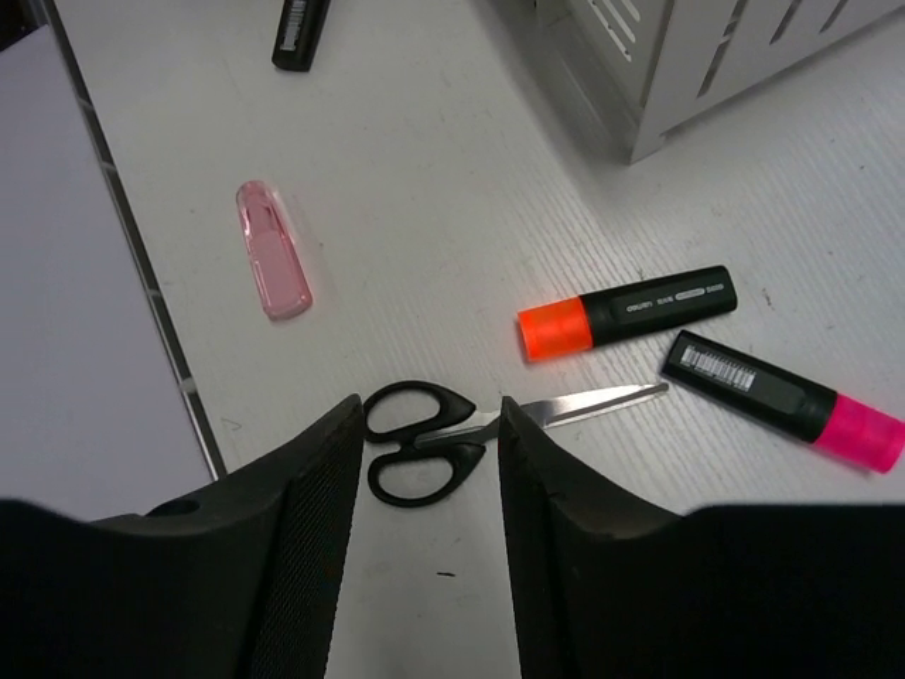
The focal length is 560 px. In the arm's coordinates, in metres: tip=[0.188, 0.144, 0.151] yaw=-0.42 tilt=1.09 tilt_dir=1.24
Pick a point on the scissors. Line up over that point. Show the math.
Scissors: pixel (454, 437)
Going straight down, the gripper lands at: (483, 432)
Offset right in the picture ≈ -0.015 m
Offset up in the picture ≈ -0.003 m
Picture right, in the arm's axes = (cos(yaw), sin(yaw)) = (cos(-0.42), sin(-0.42)) = (0.913, -0.408)
Picture up, in the arm's axes = (-sin(yaw), cos(yaw)) = (0.408, 0.913)
Move = offset right * picture right + offset up * picture up = -0.015 * (0.913, -0.408) + (-0.003) * (0.408, 0.913) = (-0.015, 0.003) m
Target = tip + move = (0.188, 0.144) + (-0.015, 0.003) = (0.173, 0.147) m
Length of the move = sqrt((-0.015)^2 + 0.003^2) = 0.015 m
Lined up before moving (within 0.02 m)? 0.015 < 0.02, so yes
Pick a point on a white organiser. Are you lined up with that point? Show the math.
White organiser: pixel (676, 57)
Going straight down, the gripper lands at: (483, 432)
Offset right in the picture ≈ 0.086 m
Offset up in the picture ≈ 0.144 m
Picture right, in the arm's axes = (cos(yaw), sin(yaw)) = (cos(-0.42), sin(-0.42)) = (0.913, -0.408)
Picture up, in the arm's axes = (-sin(yaw), cos(yaw)) = (0.408, 0.913)
Move = offset right * picture right + offset up * picture up = 0.086 * (0.913, -0.408) + 0.144 * (0.408, 0.913) = (0.137, 0.096) m
Target = tip + move = (0.188, 0.144) + (0.137, 0.096) = (0.325, 0.240) m
Length of the move = sqrt(0.137^2 + 0.096^2) = 0.167 m
Lined up (within 0.02 m)? 0.167 >= 0.02, so no
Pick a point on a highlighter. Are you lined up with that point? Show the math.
Highlighter: pixel (818, 416)
Going straight down, the gripper lands at: (483, 432)
Offset right in the picture ≈ 0.152 m
Offset up in the picture ≈ 0.006 m
Picture right, in the arm's axes = (cos(yaw), sin(yaw)) = (cos(-0.42), sin(-0.42)) = (0.913, -0.408)
Picture up, in the arm's axes = (-sin(yaw), cos(yaw)) = (0.408, 0.913)
Move = offset right * picture right + offset up * picture up = 0.152 * (0.913, -0.408) + 0.006 * (0.408, 0.913) = (0.141, -0.057) m
Target = tip + move = (0.188, 0.144) + (0.141, -0.057) = (0.329, 0.087) m
Length of the move = sqrt(0.141^2 + (-0.057)^2) = 0.152 m
Lined up (within 0.02 m)? 0.152 >= 0.02, so no
